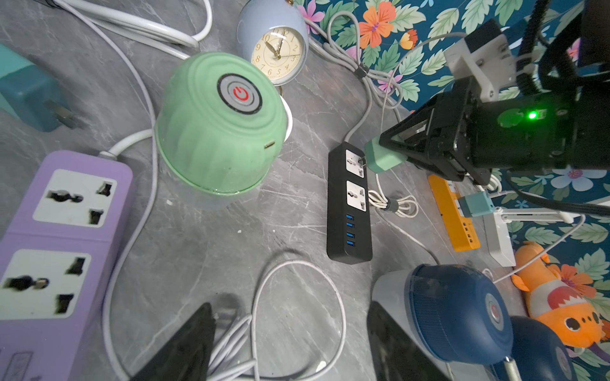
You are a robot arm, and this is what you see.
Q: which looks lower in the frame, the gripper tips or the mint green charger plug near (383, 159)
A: The gripper tips
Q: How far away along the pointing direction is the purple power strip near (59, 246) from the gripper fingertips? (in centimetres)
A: 3.9
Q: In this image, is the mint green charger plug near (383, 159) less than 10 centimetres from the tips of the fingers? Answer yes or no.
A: No
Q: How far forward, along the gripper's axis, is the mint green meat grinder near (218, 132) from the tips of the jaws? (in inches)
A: 2.4
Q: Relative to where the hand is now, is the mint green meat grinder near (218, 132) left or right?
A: left
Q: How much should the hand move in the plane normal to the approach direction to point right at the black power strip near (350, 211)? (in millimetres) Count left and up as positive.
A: [-71, -56]
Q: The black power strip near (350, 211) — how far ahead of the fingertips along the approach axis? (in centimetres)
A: 17.0
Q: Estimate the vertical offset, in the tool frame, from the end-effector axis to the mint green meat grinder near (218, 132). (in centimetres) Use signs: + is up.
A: 6.2
